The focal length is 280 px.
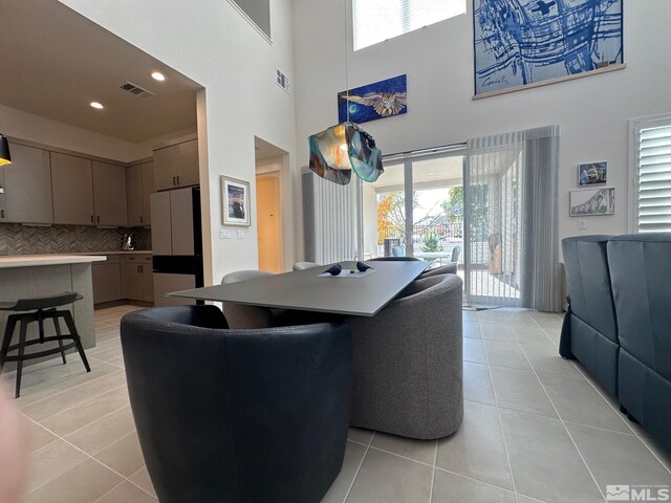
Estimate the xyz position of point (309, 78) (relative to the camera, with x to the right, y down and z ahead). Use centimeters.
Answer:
(-46, -309, 497)

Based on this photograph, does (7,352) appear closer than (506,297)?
Yes

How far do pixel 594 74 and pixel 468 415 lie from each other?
4.26 metres

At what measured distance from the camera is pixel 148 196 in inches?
184

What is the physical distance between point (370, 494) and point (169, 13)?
420 centimetres

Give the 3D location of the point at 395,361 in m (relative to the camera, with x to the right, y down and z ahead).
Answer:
(0.28, 0.52, 1.32)

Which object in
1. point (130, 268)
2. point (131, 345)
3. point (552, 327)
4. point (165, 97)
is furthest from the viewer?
point (130, 268)

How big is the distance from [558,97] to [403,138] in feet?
6.37

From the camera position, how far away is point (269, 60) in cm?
444

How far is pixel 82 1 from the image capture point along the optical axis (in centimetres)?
218

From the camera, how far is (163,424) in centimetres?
81

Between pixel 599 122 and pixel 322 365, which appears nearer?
pixel 322 365

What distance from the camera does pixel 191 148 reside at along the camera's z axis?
12.3 ft

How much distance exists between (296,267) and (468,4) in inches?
171

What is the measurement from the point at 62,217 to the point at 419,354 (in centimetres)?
531

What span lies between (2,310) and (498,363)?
149 inches

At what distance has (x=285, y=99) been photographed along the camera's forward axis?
15.9 ft

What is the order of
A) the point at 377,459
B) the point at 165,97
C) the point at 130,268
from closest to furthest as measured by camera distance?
1. the point at 377,459
2. the point at 165,97
3. the point at 130,268

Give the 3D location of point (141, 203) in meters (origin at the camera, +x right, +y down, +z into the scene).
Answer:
(-3.30, -0.81, 4.74)

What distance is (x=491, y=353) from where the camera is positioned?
2.34m

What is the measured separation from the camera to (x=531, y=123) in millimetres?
3639

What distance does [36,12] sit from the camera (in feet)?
6.99

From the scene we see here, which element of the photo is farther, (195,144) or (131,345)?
(195,144)
